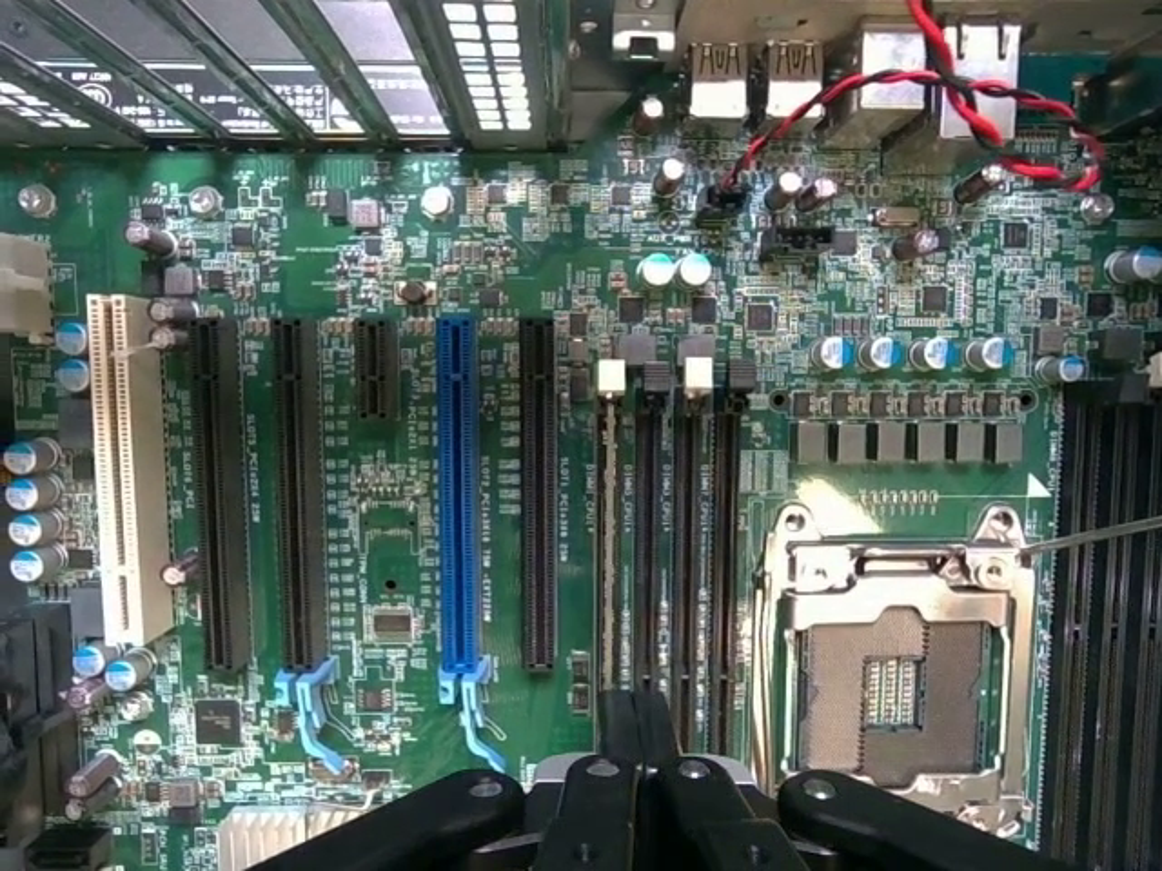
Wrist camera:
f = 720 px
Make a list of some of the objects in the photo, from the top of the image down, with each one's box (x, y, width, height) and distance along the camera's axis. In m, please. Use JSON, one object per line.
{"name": "cylindrical capacitor", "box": [652, 156, 34, 42], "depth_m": 0.172}
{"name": "cylindrical capacitor", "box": [953, 163, 53, 42], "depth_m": 0.179}
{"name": "cylindrical capacitor", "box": [764, 171, 40, 41], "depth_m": 0.173}
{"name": "cylindrical capacitor", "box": [795, 178, 44, 34], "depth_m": 0.174}
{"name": "cylindrical capacitor", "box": [125, 221, 53, 37], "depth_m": 0.175}
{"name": "cylindrical capacitor", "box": [890, 229, 50, 32], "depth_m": 0.176}
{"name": "cylindrical capacitor", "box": [1104, 247, 58, 38], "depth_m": 0.181}
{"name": "cylindrical capacitor", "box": [635, 252, 40, 38], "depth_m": 0.177}
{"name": "white PCI slot", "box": [87, 296, 87, 348], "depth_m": 0.170}
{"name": "black PCIe slot", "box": [519, 318, 38, 353], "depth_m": 0.176}
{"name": "black PCIe slot", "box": [189, 319, 63, 354], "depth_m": 0.177}
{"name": "black PCIe slot", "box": [271, 319, 56, 352], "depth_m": 0.180}
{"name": "cylindrical capacitor", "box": [964, 338, 45, 34], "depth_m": 0.181}
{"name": "cylindrical capacitor", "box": [1035, 356, 51, 29], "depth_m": 0.181}
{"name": "cylindrical capacitor", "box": [7, 510, 58, 38], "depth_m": 0.179}
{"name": "cylindrical capacitor", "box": [9, 543, 58, 41], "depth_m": 0.179}
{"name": "cylindrical capacitor", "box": [105, 648, 51, 45], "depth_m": 0.185}
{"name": "cylindrical capacitor", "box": [65, 751, 57, 47], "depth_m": 0.189}

